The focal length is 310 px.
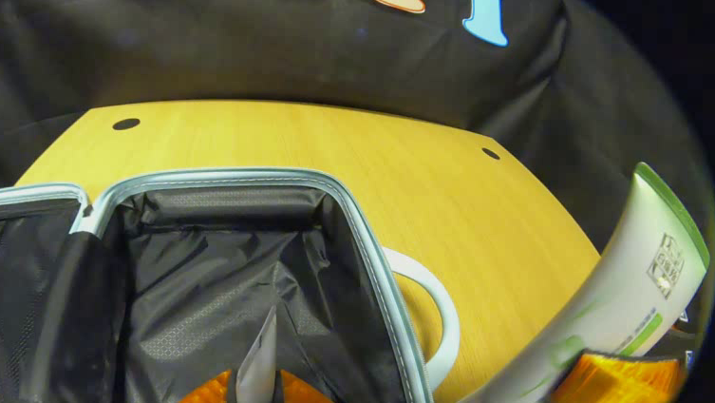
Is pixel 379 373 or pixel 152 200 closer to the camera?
pixel 379 373

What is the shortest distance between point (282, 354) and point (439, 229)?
0.924 feet

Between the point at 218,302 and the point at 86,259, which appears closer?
the point at 86,259

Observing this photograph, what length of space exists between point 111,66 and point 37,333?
61.1 centimetres

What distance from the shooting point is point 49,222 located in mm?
175

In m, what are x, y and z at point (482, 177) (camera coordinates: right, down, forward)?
(0.269, -0.067, 0.608)

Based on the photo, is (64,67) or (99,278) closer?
(99,278)

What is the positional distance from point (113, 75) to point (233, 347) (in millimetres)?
639

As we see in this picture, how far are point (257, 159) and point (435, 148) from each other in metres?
0.387

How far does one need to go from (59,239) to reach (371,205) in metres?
0.360

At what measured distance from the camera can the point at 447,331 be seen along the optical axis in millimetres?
220

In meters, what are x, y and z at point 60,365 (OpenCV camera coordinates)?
(-0.157, 0.098, 0.081)

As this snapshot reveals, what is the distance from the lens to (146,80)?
47.9 cm

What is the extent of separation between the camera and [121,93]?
47.1cm

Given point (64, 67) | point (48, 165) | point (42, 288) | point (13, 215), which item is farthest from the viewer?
point (64, 67)

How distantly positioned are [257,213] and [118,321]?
16.5cm

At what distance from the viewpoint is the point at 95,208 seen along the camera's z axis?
18.2 centimetres

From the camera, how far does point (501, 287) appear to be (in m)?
0.356

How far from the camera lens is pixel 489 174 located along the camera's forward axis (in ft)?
2.086

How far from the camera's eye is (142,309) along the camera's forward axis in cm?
17.9

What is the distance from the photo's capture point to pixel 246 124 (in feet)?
1.662

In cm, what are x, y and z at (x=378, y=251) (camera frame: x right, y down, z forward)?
(1.7, 4.3, 23.7)

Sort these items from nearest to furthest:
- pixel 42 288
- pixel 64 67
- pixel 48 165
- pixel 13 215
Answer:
pixel 42 288 < pixel 13 215 < pixel 48 165 < pixel 64 67
